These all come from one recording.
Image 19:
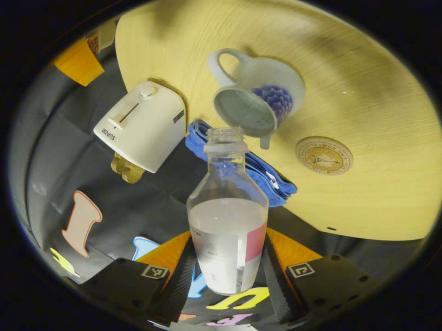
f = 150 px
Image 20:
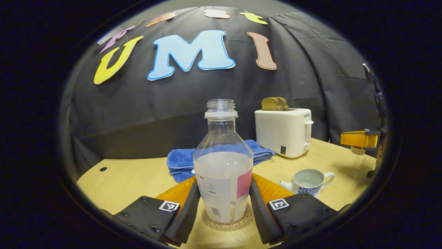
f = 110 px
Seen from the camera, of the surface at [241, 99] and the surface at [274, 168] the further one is the surface at [241, 99].
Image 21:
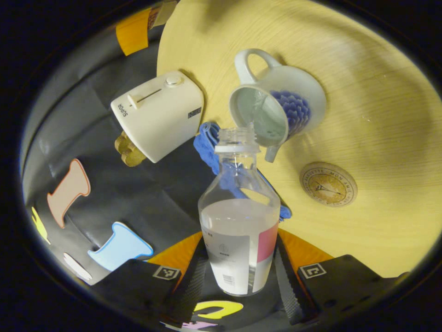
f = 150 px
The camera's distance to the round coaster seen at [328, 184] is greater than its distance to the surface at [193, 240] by eighty-three millimetres.
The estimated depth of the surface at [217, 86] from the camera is two hundred forty-four millimetres.
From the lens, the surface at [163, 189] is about four hundred millimetres away.
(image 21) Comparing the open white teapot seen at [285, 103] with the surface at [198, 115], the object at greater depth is the surface at [198, 115].
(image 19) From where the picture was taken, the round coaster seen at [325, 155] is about two hundred fourteen millimetres away.
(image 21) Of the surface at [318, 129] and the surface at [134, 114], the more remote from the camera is the surface at [134, 114].
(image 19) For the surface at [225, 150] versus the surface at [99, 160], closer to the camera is the surface at [225, 150].
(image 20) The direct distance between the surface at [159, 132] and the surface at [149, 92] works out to one hundred ninety-three millimetres.
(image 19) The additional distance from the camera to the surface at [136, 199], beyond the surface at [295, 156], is one hundred twelve millimetres.
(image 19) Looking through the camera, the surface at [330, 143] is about one hundred eighty-five millimetres away.
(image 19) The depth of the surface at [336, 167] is two hundred twenty millimetres.
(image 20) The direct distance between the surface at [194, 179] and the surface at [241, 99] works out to three hundred eighty-eight millimetres.
